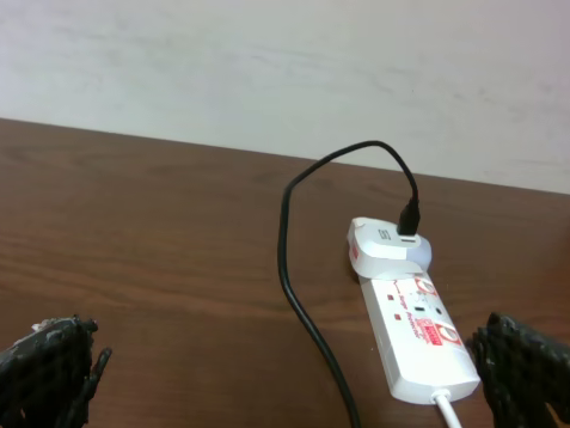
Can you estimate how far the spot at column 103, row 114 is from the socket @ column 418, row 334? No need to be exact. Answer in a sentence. distance from the socket @ column 418, row 334 to the spot at column 103, row 114 is roughly 53 centimeters
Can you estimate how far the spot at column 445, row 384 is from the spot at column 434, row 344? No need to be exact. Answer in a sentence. distance from the spot at column 434, row 344 to the spot at column 445, row 384 is roughly 3 centimeters
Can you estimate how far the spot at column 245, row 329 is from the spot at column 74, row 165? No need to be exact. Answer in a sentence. distance from the spot at column 74, row 165 to the spot at column 245, row 329 is roughly 34 centimeters
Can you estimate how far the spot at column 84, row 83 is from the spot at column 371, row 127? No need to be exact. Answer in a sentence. distance from the spot at column 371, row 127 to the spot at column 84, row 83 is roughly 43 centimeters
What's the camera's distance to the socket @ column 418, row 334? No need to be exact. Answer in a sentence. The distance from the camera to the socket @ column 418, row 334 is 29 centimeters.
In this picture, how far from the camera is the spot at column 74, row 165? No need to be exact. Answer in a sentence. The spot at column 74, row 165 lies at roughly 49 centimeters from the camera.
